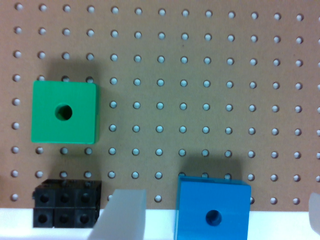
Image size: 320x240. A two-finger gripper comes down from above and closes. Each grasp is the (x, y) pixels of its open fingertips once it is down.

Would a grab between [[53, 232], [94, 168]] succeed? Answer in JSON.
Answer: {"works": true}

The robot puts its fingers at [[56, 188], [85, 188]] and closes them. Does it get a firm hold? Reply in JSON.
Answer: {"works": false, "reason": "too_narrow"}

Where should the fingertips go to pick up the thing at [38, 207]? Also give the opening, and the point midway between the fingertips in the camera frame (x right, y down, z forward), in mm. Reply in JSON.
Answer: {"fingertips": [[70, 229], [71, 170]], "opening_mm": 61, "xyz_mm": [-93, 84, 320]}

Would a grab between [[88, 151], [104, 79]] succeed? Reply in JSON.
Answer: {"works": true}

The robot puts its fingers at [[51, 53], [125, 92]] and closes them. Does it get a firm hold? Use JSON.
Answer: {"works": false, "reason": "slips"}

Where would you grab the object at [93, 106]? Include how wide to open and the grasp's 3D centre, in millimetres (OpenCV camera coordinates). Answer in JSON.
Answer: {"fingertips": [[29, 111], [109, 114]], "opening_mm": 82, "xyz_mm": [-95, -7, 322]}

